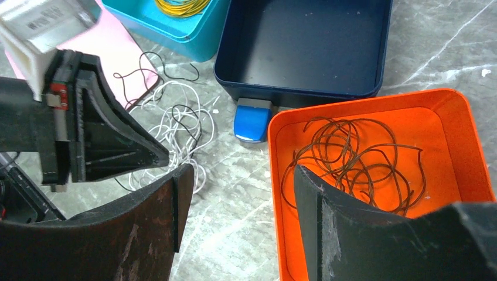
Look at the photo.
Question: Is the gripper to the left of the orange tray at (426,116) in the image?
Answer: Yes

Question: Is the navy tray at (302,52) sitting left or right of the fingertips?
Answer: Confirmed: right.

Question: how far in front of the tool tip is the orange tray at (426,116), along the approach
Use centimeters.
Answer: Around 11.7 cm forward.

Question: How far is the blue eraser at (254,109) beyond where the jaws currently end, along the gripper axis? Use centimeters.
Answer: Estimated 14.6 cm.

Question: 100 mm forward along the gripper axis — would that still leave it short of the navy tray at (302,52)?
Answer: Yes

